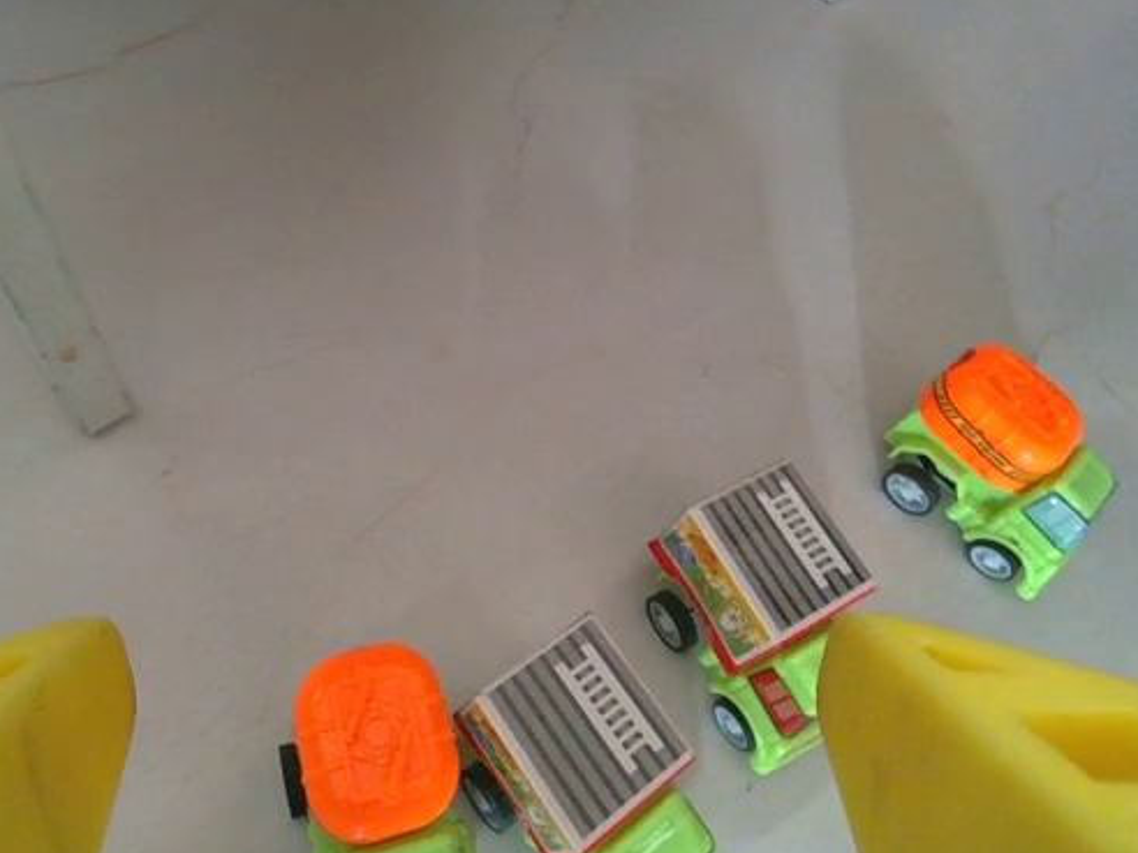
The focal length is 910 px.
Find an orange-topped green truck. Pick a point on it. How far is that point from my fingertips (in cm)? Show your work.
Where the fingertips would meet: pixel (474, 663), depth ≈ 9.4 cm
Orange-topped green truck: pixel (991, 451), depth ≈ 19.4 cm
Forward = object depth − fingertip depth = 19.4 − 9.4 = 10.0 cm
Right of the fingertips ≈ 11.3 cm
Down from the fingertips ≈ -0.8 cm
Distance = √(forward² + right² + down²) = √(10.0² + 11.3² + (-0.8)²) = 15.1 cm
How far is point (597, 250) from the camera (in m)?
0.249
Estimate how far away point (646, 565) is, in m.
0.203
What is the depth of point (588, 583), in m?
0.200
